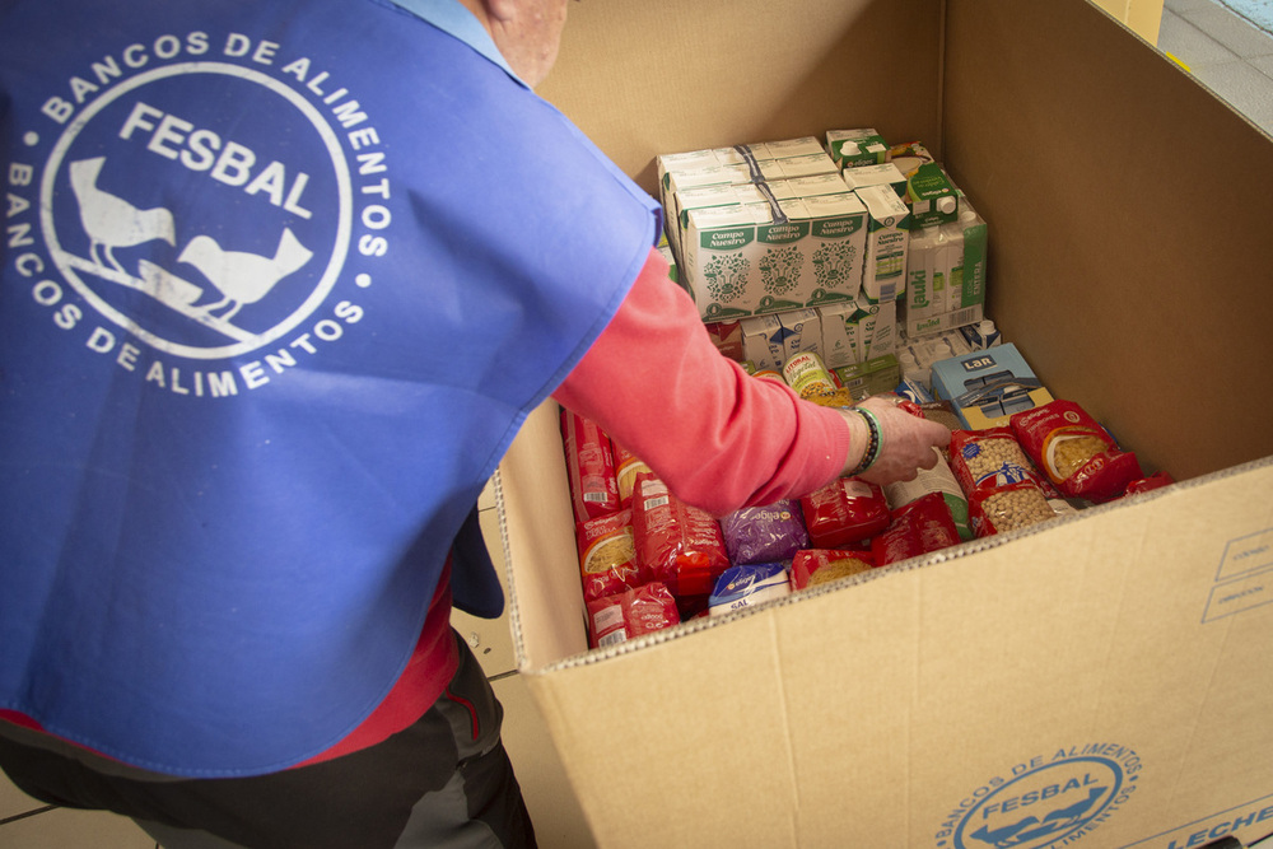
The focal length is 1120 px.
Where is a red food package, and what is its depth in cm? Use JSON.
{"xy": [677, 544], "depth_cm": 135.6}
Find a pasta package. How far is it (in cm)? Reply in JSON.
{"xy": [1076, 451], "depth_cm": 133.4}
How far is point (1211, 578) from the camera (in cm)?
87.1
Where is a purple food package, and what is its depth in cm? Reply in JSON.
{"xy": [764, 532], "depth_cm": 136.3}
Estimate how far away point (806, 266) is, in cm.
157.0
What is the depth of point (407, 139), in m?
0.782
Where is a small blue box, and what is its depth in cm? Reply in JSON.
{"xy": [988, 386], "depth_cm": 152.3}
